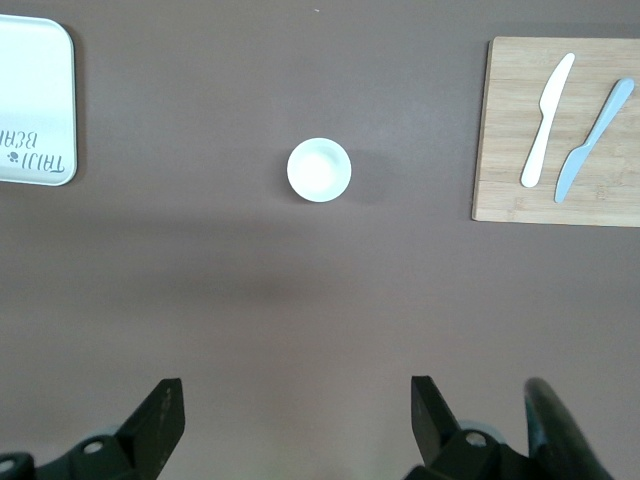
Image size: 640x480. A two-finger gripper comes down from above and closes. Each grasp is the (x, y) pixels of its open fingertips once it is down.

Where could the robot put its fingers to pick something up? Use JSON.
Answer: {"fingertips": [[317, 205], [322, 134]]}

